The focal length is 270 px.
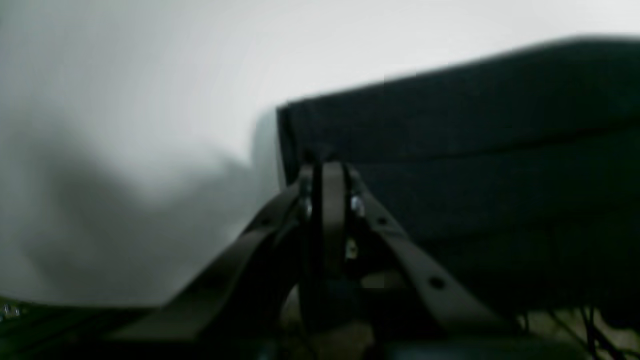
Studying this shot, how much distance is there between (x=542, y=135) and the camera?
175mm

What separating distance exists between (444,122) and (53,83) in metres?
0.383

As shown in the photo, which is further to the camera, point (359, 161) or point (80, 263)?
point (80, 263)

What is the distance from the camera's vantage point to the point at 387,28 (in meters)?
0.206

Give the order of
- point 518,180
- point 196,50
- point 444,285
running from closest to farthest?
1. point 444,285
2. point 518,180
3. point 196,50

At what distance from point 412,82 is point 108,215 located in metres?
0.301

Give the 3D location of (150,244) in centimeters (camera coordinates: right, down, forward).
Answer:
(-16.4, 5.8, 25.3)

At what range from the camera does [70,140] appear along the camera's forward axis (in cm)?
27.4

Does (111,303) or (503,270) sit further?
(111,303)

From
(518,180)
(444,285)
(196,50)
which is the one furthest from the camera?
(196,50)

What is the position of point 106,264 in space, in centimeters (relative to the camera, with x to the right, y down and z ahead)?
(-21.7, 8.0, 26.6)

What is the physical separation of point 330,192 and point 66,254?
1.087ft

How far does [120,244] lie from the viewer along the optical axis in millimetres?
262

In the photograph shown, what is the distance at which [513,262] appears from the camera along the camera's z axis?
175 mm

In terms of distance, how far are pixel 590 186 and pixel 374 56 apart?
167mm

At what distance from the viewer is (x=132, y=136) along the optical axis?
0.846 feet

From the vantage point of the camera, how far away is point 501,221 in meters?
0.175

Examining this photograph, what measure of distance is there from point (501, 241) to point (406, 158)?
8.1 centimetres

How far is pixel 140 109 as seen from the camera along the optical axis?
0.256m

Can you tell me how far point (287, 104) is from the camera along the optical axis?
21.6 cm

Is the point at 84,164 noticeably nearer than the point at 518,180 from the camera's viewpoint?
No

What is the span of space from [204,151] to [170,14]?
0.442 ft

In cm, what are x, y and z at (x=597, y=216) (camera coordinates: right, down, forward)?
(17.1, 2.1, 16.8)
